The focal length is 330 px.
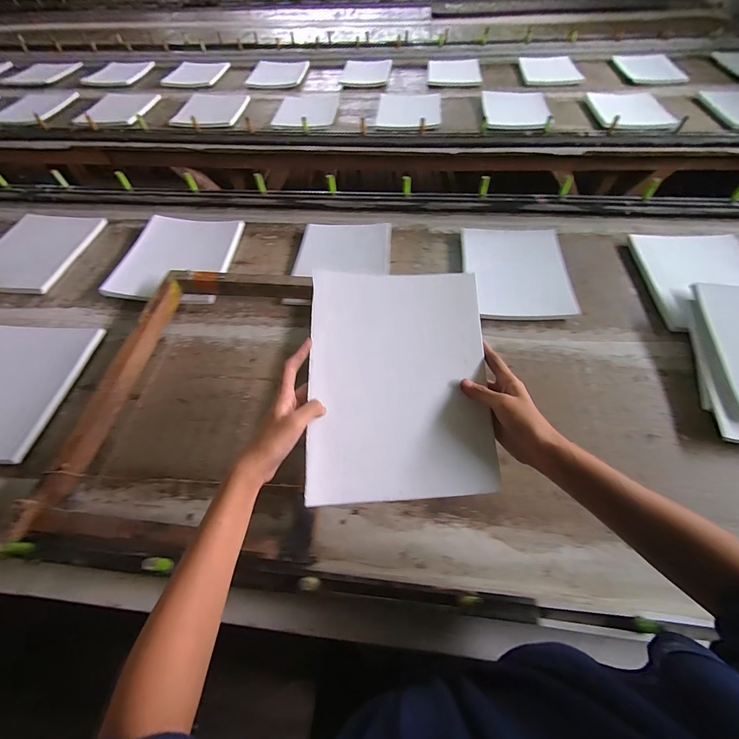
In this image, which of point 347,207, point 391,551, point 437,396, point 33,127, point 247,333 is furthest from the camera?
point 33,127

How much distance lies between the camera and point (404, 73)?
145.0 cm

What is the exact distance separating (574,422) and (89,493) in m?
0.781

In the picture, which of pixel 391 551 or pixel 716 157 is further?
pixel 716 157

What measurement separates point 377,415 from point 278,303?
1.404 ft

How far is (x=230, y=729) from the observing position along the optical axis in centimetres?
96.3

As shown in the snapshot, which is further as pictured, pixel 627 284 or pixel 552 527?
pixel 627 284

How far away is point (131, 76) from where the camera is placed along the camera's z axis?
1.500m

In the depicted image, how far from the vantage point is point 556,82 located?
134.1cm

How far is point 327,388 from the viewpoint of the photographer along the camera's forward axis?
0.372m

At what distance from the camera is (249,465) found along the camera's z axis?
299 mm

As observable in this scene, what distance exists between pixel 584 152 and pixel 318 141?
832mm

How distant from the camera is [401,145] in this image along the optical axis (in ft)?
3.644

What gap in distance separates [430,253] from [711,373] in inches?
21.43

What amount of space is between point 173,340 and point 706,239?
3.616ft

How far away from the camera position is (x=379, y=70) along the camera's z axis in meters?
1.457

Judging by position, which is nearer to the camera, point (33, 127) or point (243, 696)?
point (243, 696)

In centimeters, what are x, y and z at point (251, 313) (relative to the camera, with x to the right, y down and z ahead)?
(-24.9, -11.7, 69.3)

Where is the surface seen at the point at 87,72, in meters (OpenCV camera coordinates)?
(-1.291, -1.353, 1.523)

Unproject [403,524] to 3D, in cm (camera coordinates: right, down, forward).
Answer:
(4.7, 22.1, 46.5)

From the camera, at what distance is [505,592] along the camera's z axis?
1.387 ft

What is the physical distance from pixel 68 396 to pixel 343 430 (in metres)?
0.554

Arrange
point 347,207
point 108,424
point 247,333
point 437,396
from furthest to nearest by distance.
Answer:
point 347,207 → point 247,333 → point 108,424 → point 437,396
